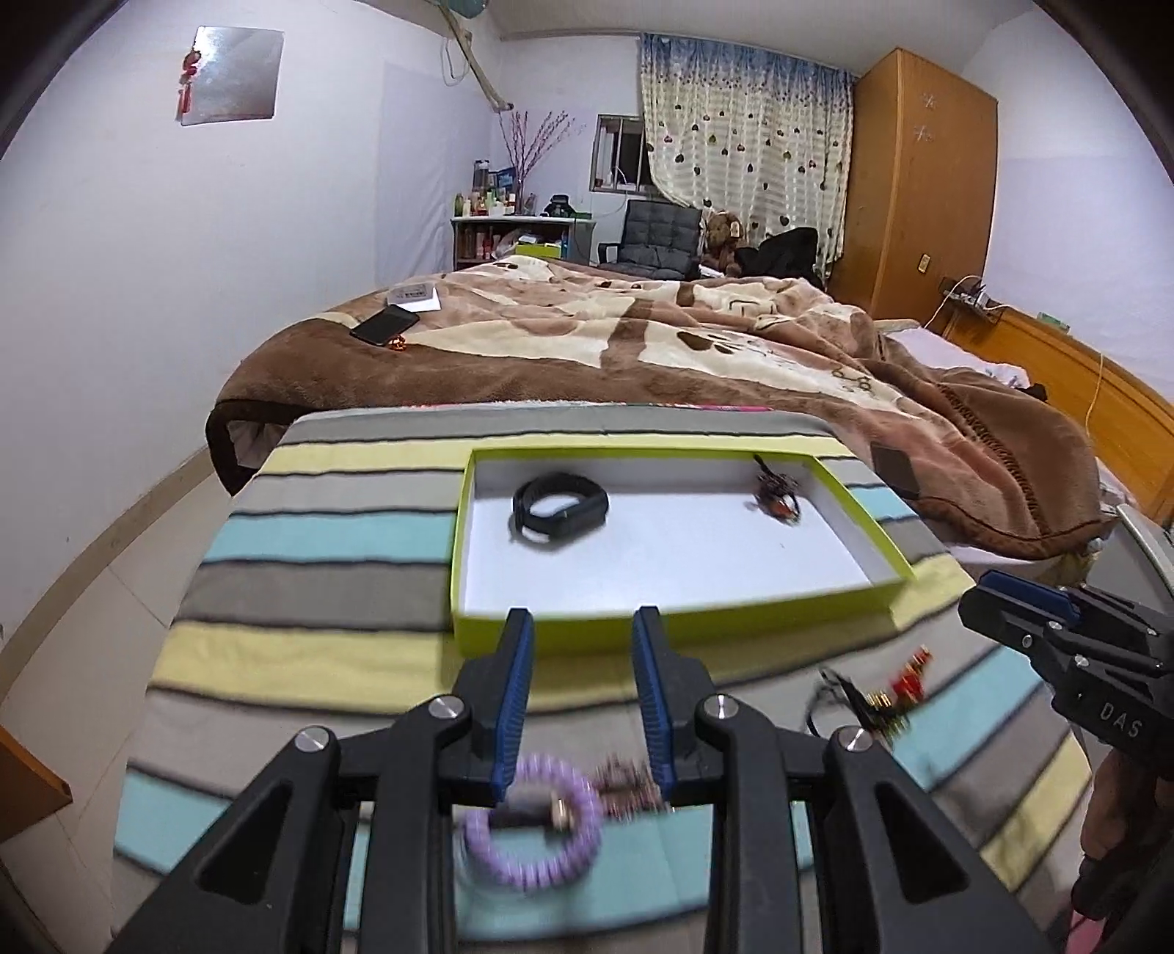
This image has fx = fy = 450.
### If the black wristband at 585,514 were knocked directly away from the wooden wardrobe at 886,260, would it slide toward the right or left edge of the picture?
Left.

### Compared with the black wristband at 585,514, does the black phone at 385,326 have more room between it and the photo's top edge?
No.

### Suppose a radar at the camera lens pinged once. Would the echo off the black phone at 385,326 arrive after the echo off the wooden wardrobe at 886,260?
No.

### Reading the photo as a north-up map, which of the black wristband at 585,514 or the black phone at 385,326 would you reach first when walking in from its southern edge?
The black wristband.

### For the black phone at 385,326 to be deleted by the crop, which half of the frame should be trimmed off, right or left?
Left.

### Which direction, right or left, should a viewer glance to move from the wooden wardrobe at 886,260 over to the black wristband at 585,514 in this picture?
Left.

